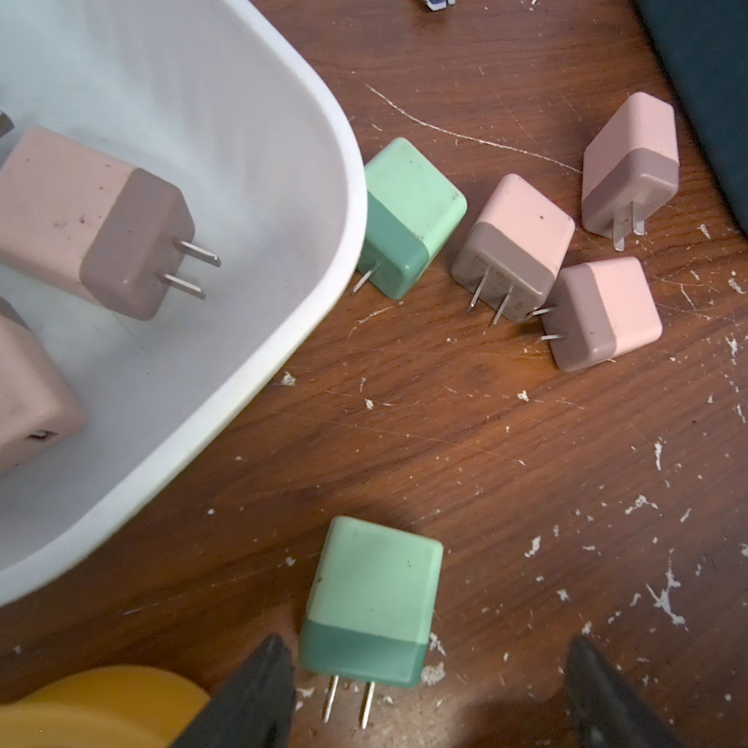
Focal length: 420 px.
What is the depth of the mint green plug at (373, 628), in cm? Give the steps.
True size: about 4.2 cm
Edges: (306, 611), (429, 643)
Apparent size = sqrt((429 - 306)^2 + (643 - 611)^2) = 127 px
Distance from the camera = focal length * true size / apparent size = 420 * 4.2 / 127 = 13.9 cm
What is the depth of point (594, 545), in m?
0.196
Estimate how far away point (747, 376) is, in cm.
24.7
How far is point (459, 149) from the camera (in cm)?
21.0
